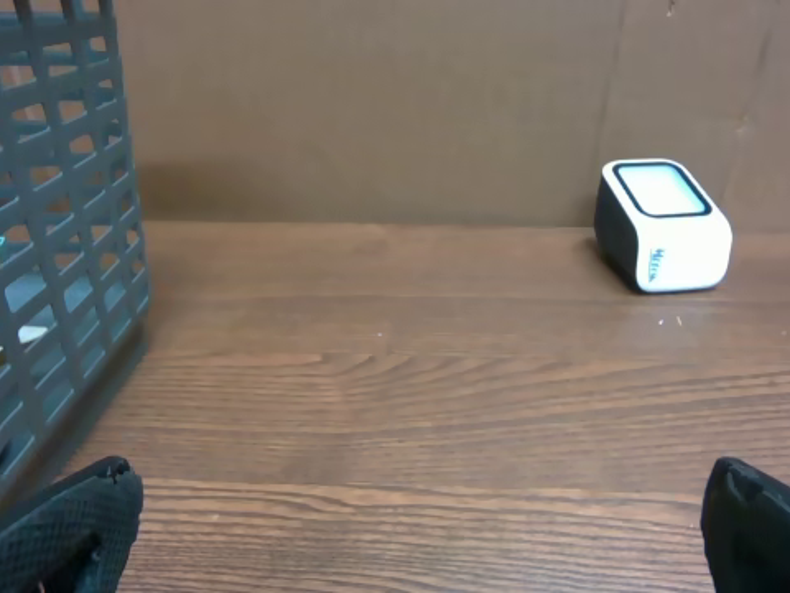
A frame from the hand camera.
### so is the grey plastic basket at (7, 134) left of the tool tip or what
Yep.

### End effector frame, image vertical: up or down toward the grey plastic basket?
Up.

